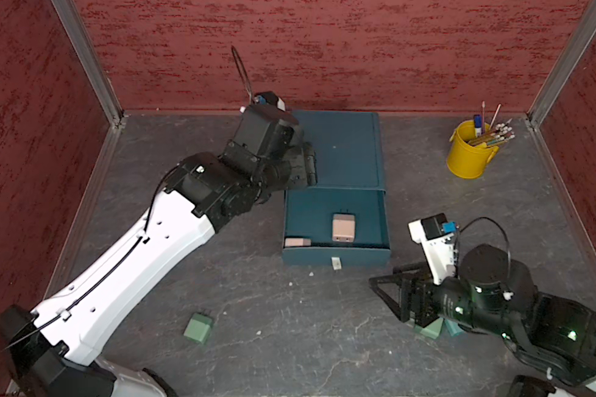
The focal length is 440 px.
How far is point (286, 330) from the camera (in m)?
0.862
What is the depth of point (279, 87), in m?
1.204
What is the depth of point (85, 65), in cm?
110.5
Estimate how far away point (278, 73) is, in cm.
116.4
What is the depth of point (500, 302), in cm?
51.2
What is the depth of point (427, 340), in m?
0.851
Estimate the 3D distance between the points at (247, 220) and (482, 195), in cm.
56.7
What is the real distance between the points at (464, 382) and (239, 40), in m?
0.877
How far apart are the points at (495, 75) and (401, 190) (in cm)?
41.5
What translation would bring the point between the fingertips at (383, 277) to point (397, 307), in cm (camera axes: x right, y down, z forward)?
0.9, 2.5, -6.3
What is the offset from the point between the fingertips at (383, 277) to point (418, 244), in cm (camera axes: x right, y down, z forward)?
3.9, -6.5, -6.8
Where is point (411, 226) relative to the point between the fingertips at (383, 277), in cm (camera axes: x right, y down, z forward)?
3.1, -8.8, -5.6
